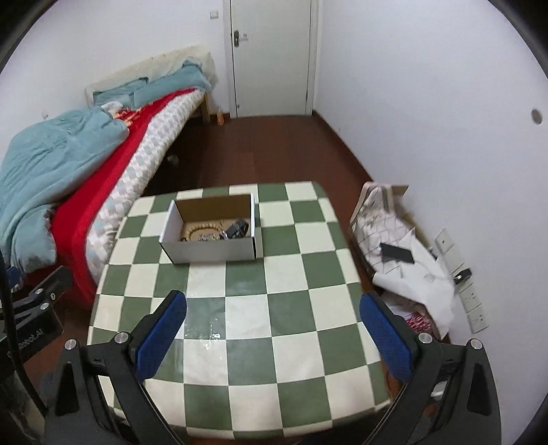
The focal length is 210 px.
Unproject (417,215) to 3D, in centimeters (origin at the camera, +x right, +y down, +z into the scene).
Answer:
(70.0, -8.3, 84.3)

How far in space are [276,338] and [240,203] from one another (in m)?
0.289

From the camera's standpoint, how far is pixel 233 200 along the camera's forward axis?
0.453 metres

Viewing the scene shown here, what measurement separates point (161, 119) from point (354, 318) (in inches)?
50.96

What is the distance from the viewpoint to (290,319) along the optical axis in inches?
13.47

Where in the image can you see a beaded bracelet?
[202, 227]

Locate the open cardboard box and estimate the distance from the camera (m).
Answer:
[209,251], 0.388 m

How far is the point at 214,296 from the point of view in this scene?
1.213 ft

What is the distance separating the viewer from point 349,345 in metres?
0.307

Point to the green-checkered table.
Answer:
(274, 308)

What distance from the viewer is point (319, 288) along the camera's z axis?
38.2 cm

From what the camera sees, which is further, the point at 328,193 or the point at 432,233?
the point at 328,193

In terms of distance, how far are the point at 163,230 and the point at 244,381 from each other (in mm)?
312

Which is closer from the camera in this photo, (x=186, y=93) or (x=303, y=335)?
(x=303, y=335)

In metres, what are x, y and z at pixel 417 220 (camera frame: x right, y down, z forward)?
(0.701, -0.059, 0.849)

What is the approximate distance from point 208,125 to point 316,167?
4.499ft

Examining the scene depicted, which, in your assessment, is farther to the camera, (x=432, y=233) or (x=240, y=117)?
(x=240, y=117)

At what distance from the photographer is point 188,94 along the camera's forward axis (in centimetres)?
136.2

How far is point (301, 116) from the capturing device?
2219 millimetres

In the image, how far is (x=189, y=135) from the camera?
1.889 m
